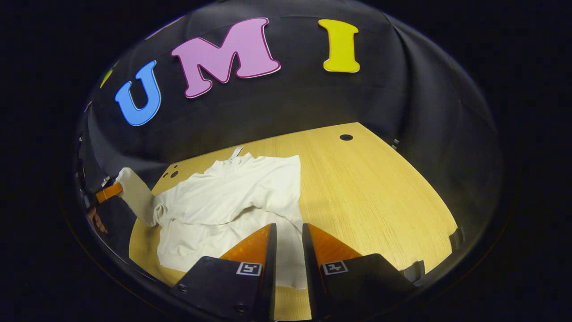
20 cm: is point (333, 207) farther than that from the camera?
yes

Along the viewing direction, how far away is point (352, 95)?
about 52 cm

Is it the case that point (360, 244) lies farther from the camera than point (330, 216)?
no

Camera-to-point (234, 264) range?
about 7 cm

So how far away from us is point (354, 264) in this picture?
about 6 cm

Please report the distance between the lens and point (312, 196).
about 36 cm

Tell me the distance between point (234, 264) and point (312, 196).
about 31 cm

